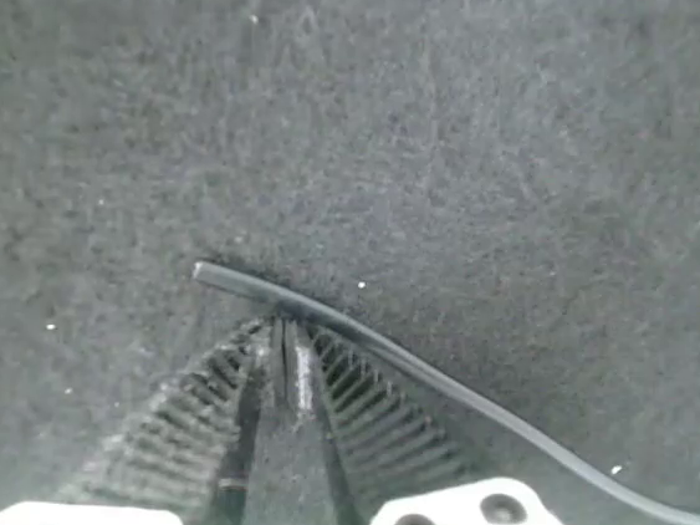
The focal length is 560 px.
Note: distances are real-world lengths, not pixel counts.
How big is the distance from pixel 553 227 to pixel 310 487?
7.6 centimetres

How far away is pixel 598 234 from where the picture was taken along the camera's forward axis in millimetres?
118

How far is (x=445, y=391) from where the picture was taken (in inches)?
4.96

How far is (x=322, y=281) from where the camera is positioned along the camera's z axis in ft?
0.380

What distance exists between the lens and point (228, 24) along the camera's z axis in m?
0.099

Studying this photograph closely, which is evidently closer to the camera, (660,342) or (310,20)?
(310,20)

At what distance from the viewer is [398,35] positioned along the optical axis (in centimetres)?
10.2

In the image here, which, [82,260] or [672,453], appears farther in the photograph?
[672,453]

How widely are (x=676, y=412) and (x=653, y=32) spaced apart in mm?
84

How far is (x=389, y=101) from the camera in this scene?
10.6 cm

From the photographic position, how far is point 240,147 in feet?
0.348

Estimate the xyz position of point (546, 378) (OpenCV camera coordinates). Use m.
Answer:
(0.043, 0.026, 0.127)

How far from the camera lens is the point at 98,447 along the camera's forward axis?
4.86 inches

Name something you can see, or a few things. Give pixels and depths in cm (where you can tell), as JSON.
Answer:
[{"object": "black cloth", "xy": [500, 116], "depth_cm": 10.8}, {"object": "thin black wire", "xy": [463, 396]}]

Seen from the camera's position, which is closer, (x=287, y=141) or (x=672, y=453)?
(x=287, y=141)

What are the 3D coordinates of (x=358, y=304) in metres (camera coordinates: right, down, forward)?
(0.002, 0.009, 0.118)

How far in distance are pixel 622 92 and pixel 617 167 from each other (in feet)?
0.047
